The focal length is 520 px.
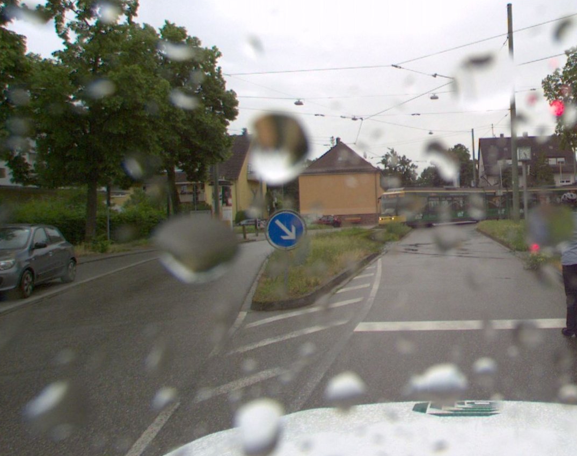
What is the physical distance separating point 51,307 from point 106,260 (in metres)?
11.6

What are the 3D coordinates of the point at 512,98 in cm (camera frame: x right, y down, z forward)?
(1113, -639, 2386)

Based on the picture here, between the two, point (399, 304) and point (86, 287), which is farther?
point (86, 287)

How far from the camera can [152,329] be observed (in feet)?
27.5

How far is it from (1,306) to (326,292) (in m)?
6.81

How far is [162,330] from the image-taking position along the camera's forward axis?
317 inches

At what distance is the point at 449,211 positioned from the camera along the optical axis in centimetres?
4319

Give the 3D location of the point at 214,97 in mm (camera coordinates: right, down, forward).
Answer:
(-3709, -7411, 32139)

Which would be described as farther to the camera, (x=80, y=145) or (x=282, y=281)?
(x=80, y=145)

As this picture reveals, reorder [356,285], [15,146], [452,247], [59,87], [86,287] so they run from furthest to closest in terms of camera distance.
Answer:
[15,146], [59,87], [452,247], [86,287], [356,285]

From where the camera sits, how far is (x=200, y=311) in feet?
30.1

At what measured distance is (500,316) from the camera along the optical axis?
21.8 feet

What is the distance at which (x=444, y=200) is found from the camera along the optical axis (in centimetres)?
4292

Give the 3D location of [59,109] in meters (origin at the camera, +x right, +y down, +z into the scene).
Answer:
(-8.07, -4.52, 23.19)

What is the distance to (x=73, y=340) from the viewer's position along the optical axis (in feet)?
26.6

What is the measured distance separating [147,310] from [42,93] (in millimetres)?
15737

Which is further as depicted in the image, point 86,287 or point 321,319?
point 86,287

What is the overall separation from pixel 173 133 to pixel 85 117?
5863 mm

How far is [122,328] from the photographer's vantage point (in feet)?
28.4

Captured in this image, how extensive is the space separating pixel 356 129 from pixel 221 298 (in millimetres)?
3501

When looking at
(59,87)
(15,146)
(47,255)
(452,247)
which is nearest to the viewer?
(47,255)

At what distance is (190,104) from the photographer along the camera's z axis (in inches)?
1254

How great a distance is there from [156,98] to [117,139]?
232 centimetres
